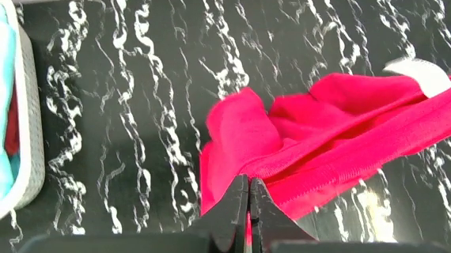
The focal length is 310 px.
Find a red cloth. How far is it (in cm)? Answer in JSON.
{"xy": [13, 126], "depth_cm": 38.7}
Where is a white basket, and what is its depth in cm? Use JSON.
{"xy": [28, 182], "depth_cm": 39.7}
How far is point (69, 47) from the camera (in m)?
0.513
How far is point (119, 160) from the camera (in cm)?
48.3
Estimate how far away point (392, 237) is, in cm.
49.9
